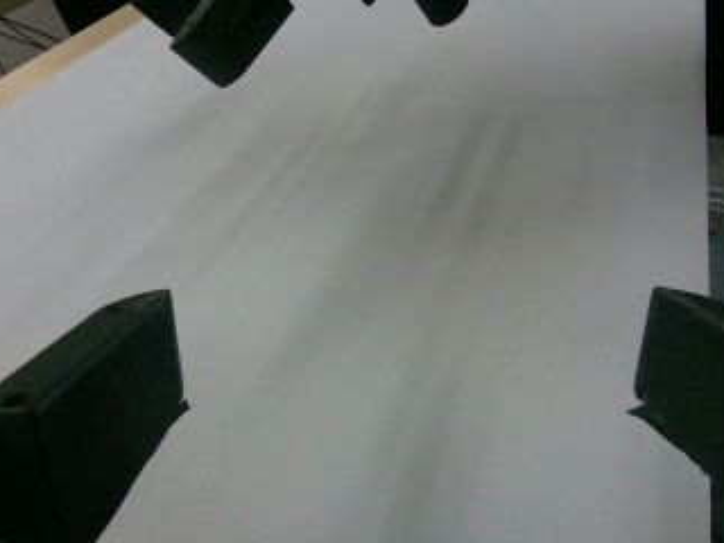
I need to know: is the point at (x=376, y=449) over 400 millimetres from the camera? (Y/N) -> N
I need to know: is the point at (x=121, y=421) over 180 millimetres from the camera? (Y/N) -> N
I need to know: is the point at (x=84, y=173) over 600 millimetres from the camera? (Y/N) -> N
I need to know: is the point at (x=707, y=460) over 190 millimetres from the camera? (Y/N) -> N
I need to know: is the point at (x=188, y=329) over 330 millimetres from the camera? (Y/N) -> N
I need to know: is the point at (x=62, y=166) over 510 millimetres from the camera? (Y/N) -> N
